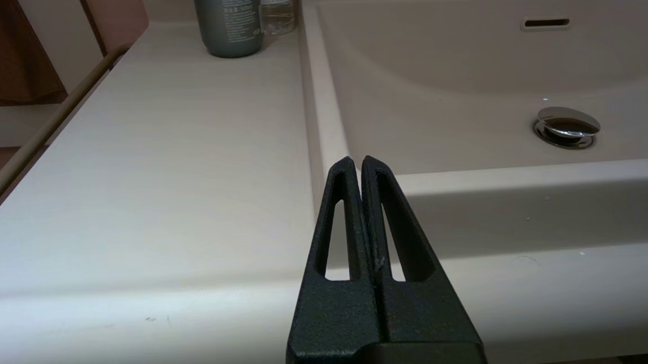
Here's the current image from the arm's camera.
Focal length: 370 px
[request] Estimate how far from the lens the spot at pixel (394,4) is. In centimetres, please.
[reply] 43.7 cm
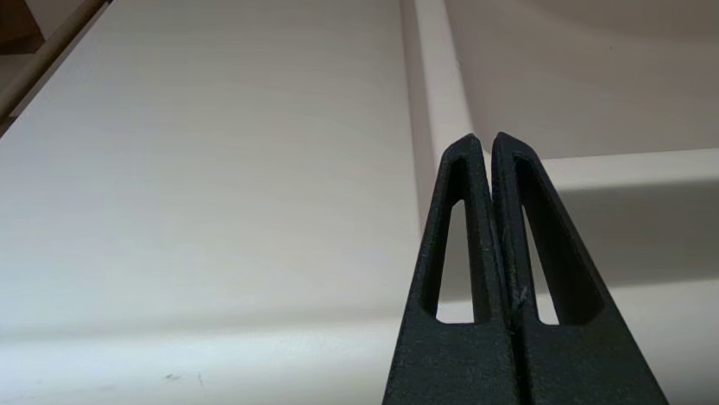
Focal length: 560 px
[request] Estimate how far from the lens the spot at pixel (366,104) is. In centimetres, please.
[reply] 31.7 cm
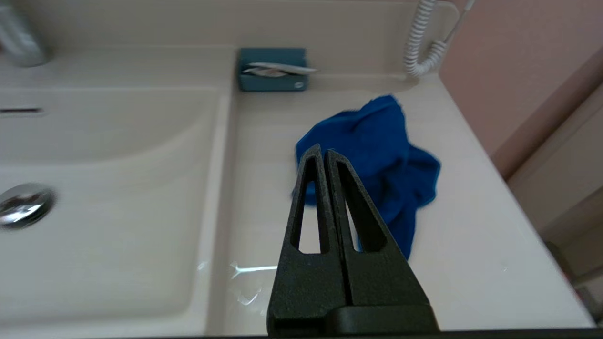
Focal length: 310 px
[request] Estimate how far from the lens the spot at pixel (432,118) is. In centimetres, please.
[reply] 50.6 cm
